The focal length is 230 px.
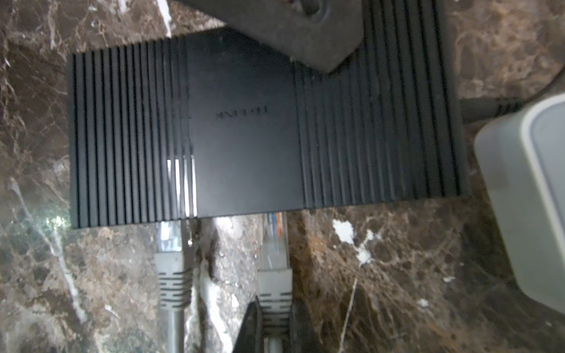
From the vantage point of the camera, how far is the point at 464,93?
0.326 feet

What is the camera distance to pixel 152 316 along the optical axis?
10.9 centimetres

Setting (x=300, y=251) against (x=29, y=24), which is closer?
(x=300, y=251)

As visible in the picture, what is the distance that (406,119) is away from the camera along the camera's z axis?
0.08 metres

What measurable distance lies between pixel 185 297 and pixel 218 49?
0.303 feet

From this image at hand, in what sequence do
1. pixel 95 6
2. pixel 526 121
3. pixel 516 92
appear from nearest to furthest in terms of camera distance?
pixel 526 121 < pixel 516 92 < pixel 95 6

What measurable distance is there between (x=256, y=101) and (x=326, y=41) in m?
0.03

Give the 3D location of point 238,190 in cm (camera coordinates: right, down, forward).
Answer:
(-1.6, 0.5, 8.3)

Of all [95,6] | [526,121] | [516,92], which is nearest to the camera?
[526,121]

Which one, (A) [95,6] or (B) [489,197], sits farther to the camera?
(A) [95,6]

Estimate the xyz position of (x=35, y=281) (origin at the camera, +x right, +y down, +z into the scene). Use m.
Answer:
(-0.129, 0.051, 0.118)

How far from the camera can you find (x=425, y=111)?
7.6 cm

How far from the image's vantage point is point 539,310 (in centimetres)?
9.2

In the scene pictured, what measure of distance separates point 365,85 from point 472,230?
0.07 meters

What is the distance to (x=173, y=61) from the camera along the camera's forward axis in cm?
8.9

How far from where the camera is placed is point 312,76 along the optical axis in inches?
3.26

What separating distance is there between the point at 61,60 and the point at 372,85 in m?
0.16

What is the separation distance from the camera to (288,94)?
0.273 feet

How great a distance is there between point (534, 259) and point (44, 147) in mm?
221

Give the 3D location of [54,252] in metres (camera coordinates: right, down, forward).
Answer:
(-0.118, 0.037, 0.118)

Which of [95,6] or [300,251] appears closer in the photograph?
[300,251]

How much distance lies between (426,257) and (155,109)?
121 millimetres

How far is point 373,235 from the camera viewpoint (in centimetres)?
10.0
